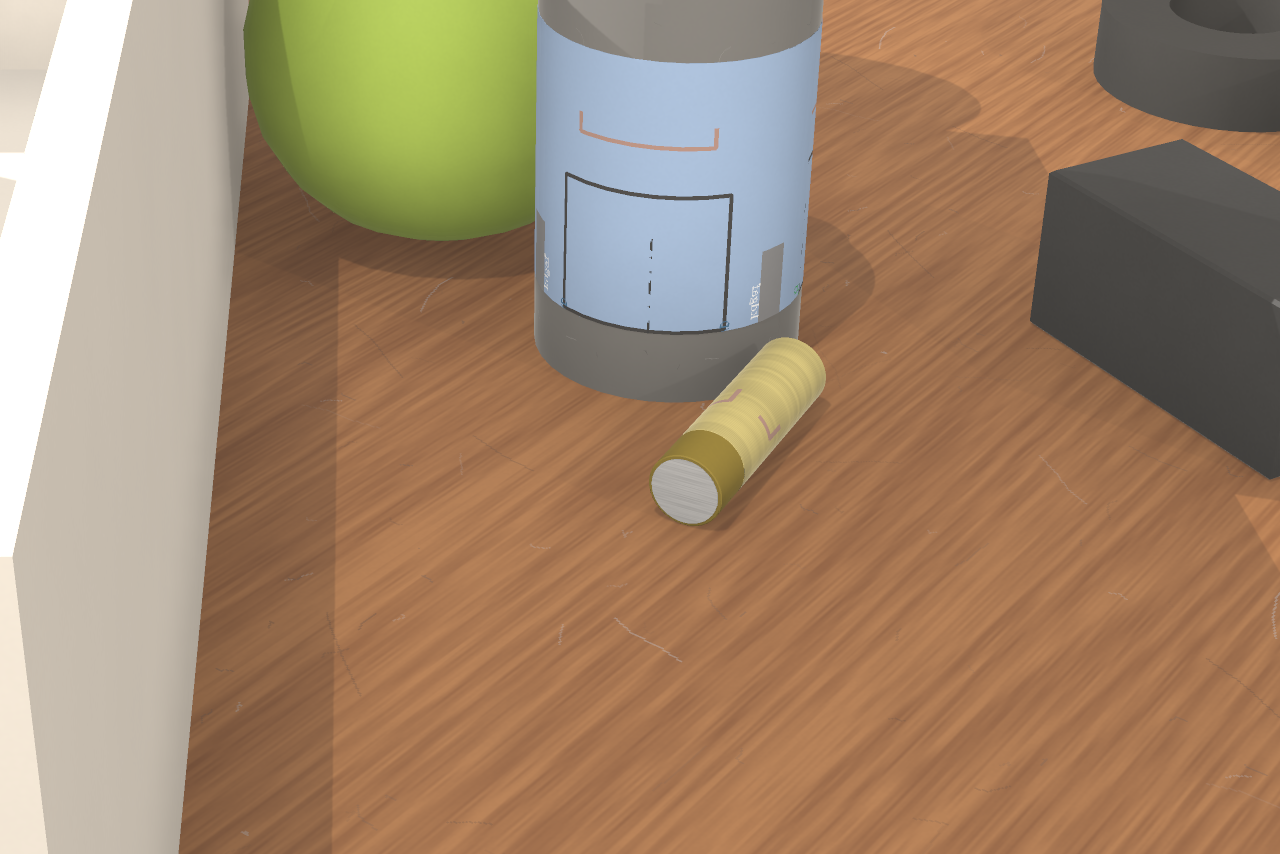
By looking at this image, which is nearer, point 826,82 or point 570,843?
point 570,843

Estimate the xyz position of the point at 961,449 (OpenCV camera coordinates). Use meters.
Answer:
(0.061, 0.004, 0.458)

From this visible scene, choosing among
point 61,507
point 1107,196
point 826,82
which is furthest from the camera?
point 826,82

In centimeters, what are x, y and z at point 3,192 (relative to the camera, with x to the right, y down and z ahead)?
(-14.0, -5.2, 53.3)

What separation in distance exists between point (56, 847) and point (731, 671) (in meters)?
0.18

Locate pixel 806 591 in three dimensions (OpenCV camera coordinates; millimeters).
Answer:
(29, 28, 415)

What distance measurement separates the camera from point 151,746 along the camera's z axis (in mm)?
317

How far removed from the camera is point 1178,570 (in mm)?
424

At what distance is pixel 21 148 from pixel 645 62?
0.609 ft

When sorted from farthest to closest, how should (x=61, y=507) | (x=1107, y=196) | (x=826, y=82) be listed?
(x=826, y=82) → (x=1107, y=196) → (x=61, y=507)

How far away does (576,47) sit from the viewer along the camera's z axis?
17.32 inches

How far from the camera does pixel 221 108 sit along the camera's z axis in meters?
0.49

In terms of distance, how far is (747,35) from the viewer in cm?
43.3

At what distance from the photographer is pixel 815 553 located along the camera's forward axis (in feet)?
1.40

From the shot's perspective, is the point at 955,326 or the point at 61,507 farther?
the point at 955,326

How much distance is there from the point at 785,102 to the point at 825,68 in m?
0.18

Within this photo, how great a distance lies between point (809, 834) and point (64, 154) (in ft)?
0.51

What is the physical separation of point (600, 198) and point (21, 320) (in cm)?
22.0

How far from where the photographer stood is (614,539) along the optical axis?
1.401 ft

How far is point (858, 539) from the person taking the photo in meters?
0.43

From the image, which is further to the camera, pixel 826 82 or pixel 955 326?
pixel 826 82

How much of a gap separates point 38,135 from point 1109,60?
383 millimetres

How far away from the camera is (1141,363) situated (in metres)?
0.47
